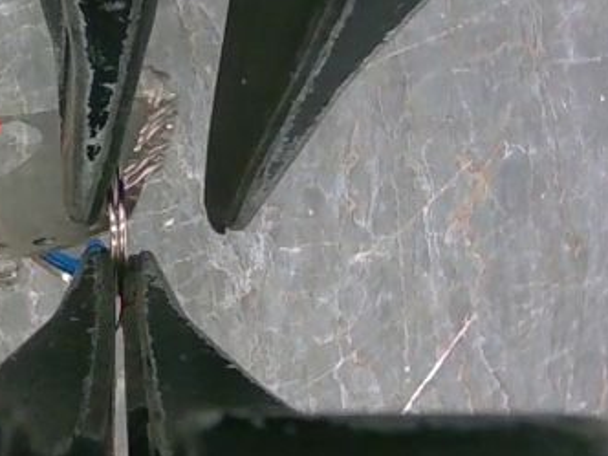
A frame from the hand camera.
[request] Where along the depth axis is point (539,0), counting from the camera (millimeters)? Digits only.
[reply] 434
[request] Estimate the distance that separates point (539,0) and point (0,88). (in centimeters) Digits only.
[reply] 28.0
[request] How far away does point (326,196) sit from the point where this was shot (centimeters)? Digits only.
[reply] 39.8
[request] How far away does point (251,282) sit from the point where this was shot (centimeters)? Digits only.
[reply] 38.8
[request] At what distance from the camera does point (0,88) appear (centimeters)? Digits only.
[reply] 30.0
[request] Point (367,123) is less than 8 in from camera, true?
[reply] No.
